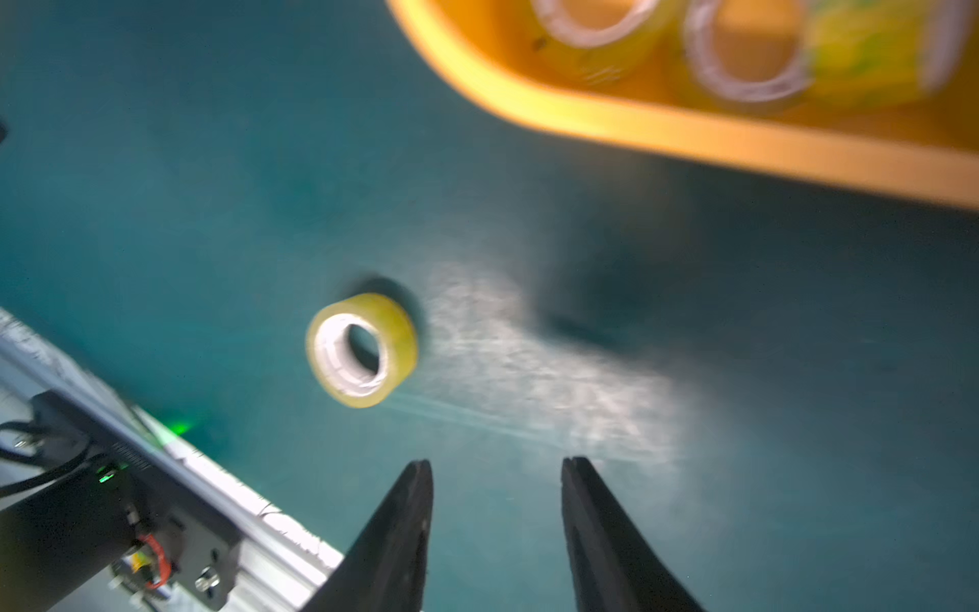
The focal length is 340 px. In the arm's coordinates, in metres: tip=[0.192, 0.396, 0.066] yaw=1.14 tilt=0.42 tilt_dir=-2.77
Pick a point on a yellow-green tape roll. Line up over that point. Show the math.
Yellow-green tape roll: pixel (885, 47)
Going straight down, the gripper lands at: (527, 402)
Offset right in the picture ~ 0.087 m
Offset up in the picture ~ 0.107 m
Picture right, in the arm's axes = (cos(yaw), sin(yaw)) = (cos(1.14), sin(1.14)) = (0.418, 0.909)
Picture up, in the arm's axes = (-sin(yaw), cos(yaw)) = (-0.909, 0.418)
Move = offset right * picture right + offset up * picture up = 0.087 * (0.418, 0.909) + 0.107 * (-0.909, 0.418) = (-0.061, 0.124) m
New position = tip + move = (0.192, 0.396) + (-0.061, 0.124) = (0.131, 0.520) m
Distance to move = sqrt((-0.061)**2 + 0.124**2) = 0.138 m
Already lined up (within 0.02 m)? 0.138 >= 0.02, so no
